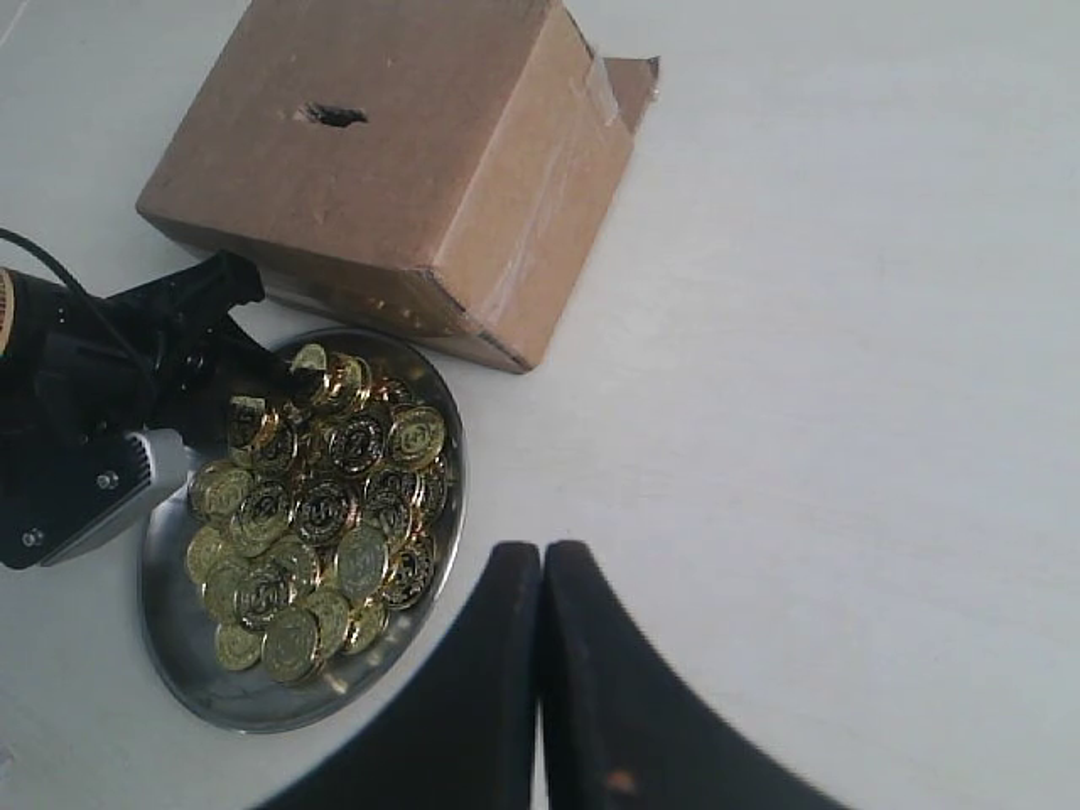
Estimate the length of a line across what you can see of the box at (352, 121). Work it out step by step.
Real size ≈ 21.7 cm
Endpoints: (217, 62), (597, 228)
Apparent size = √((597 - 217)² + (228 - 62)²) = 415 px
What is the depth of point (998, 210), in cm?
35.4
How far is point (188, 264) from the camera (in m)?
0.570
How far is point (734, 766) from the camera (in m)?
0.066
